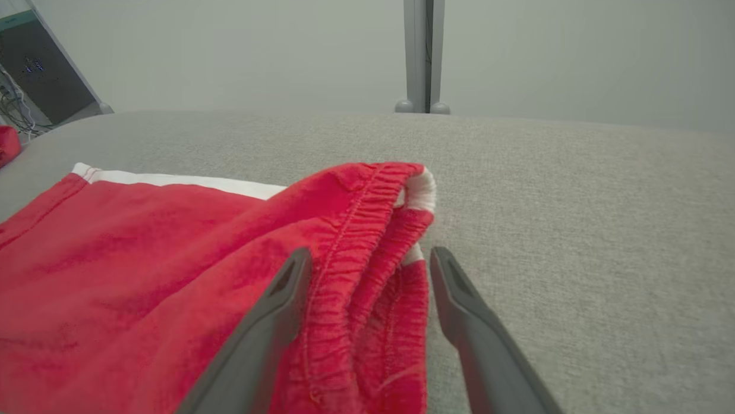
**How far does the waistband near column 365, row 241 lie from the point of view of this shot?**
10.4 cm.

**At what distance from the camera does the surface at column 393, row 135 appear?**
26.3 cm.

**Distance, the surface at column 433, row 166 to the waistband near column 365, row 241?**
12.7 cm.

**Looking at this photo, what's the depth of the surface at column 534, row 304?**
12.6 cm.

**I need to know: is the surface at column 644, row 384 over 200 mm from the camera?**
No.

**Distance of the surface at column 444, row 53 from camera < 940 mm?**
Yes.

